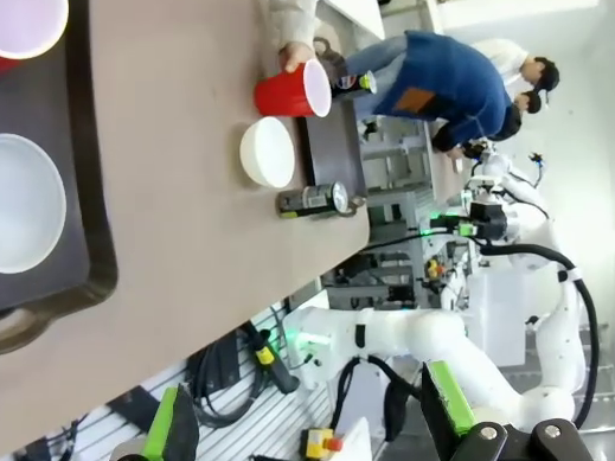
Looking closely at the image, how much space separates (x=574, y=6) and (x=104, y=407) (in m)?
4.93

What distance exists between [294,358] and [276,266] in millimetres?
377

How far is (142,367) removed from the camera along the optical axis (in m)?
0.46

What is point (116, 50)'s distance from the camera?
45.3cm

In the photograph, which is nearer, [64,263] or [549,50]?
[64,263]

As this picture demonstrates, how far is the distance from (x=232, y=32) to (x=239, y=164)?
0.757 ft

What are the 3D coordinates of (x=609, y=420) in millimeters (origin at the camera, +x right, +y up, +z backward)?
(3145, -1969, -3356)

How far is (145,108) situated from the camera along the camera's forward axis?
1.627 feet

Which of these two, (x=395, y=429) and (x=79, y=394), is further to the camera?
(x=395, y=429)

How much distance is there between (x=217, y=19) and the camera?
0.63m

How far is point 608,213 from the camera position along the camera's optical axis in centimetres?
411.4

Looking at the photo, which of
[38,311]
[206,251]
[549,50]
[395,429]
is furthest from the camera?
[549,50]

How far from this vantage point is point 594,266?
4294 millimetres

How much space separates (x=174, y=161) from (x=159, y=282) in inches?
6.25

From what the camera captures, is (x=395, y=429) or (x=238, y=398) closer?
(x=238, y=398)

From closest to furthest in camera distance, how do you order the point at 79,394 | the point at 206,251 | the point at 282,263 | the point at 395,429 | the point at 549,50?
the point at 79,394, the point at 206,251, the point at 282,263, the point at 395,429, the point at 549,50

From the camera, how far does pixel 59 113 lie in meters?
0.38

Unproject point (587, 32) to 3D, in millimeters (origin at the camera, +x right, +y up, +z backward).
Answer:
(3118, 2139, -3674)

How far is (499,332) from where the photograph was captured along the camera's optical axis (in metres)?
2.41

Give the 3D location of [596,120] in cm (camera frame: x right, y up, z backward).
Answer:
(327.9, 120.8, -397.5)

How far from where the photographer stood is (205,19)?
0.60 m

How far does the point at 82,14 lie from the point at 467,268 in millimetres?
2992

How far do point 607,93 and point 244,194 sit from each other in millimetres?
4841
